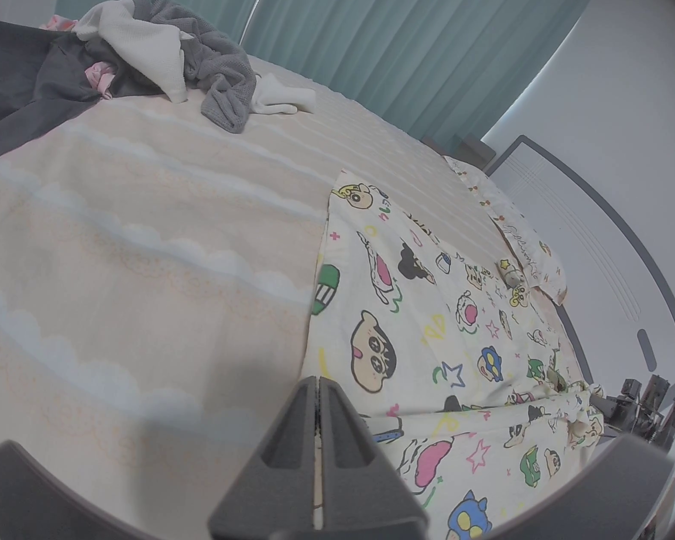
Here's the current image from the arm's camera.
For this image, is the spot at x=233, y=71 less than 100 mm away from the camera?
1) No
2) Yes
1
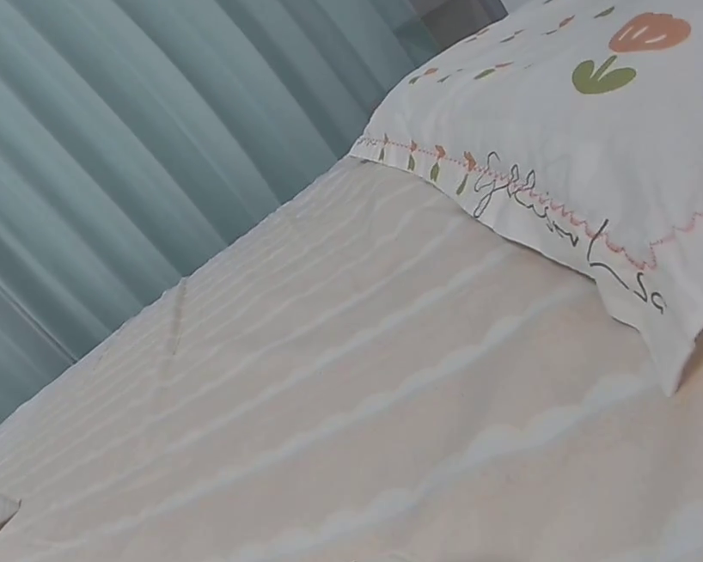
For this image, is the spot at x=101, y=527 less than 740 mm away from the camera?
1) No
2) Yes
2
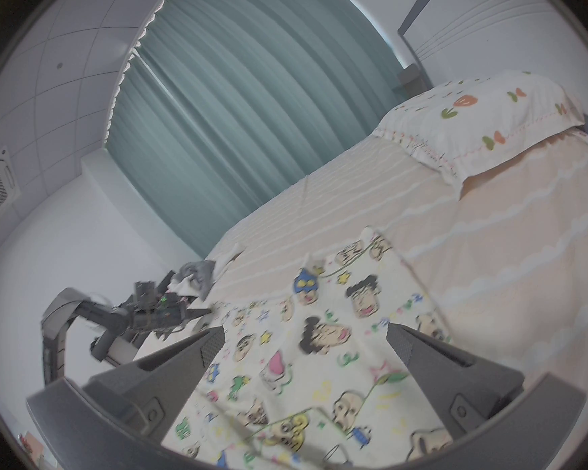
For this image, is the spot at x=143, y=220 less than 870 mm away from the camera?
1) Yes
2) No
2
